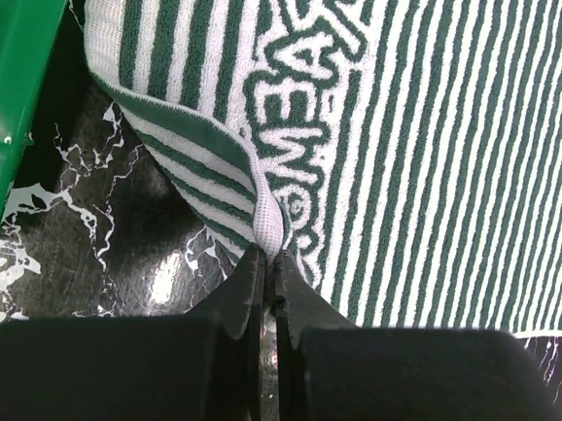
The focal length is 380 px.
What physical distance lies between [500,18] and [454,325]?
9.58 inches

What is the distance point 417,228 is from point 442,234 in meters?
0.028

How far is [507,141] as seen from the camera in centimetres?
30.9

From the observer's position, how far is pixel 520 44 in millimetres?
299

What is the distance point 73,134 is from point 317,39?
141 mm

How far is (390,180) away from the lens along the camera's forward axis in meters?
0.260

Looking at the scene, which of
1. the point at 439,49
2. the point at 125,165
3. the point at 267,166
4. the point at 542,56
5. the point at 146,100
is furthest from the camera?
the point at 542,56

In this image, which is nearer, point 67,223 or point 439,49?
point 67,223

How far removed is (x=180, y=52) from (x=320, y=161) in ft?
0.327

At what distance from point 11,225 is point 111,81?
0.081 m

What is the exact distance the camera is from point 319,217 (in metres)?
0.240

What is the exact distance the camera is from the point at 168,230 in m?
0.203

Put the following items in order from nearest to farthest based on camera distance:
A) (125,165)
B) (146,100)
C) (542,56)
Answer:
(146,100), (125,165), (542,56)

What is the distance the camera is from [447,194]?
11.30 inches

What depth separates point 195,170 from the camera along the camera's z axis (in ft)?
0.621

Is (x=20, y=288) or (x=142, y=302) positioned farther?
(x=142, y=302)

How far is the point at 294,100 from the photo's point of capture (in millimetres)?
218

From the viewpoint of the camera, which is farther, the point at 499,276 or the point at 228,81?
the point at 499,276

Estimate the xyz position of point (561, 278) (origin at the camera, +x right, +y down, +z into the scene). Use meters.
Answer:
(0.280, 0.068, 0.377)

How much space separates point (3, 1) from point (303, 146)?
0.152 meters

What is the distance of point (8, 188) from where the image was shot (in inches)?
4.72

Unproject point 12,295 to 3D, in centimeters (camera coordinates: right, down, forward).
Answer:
(-12.7, 4.0, 17.6)

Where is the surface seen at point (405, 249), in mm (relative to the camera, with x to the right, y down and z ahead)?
(91, 28, 276)
